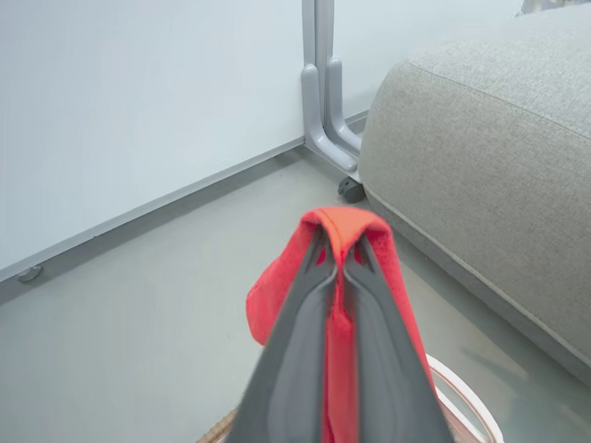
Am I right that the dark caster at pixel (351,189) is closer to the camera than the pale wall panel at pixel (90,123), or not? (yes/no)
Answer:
No
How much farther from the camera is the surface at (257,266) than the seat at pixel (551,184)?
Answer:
About 29.0 centimeters
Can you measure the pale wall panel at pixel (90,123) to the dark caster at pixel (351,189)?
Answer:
About 45.2 centimeters
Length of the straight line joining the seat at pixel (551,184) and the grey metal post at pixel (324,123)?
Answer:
About 51.9 centimeters
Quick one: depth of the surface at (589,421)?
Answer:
About 35.5 centimeters
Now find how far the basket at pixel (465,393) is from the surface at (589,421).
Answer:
About 28.9 centimeters
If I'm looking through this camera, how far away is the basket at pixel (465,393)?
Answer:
About 25.8 centimeters
